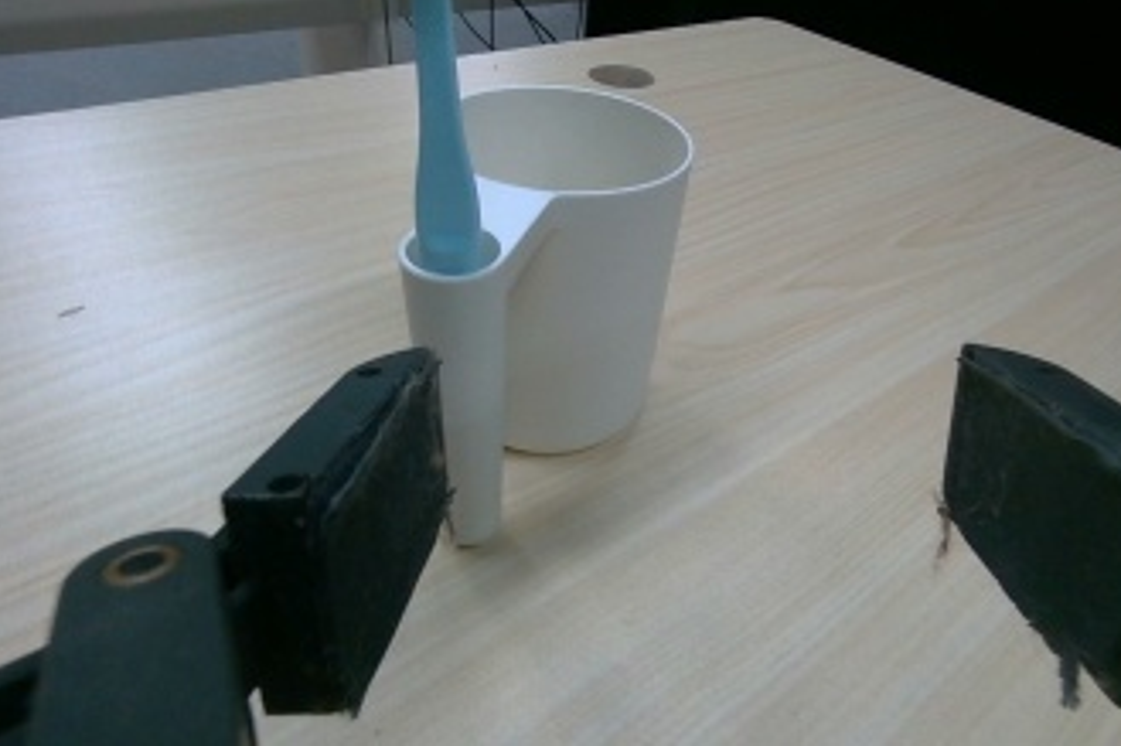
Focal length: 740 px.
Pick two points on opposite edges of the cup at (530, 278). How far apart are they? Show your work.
True size: about 14.1 cm
Opposite edges: (481, 544), (566, 88)
Size in pixels = sqrt((566 - 481)^2 + (544 - 88)^2) = 464 px
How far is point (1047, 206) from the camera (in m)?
0.450
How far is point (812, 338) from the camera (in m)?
0.313
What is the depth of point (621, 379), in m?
0.232
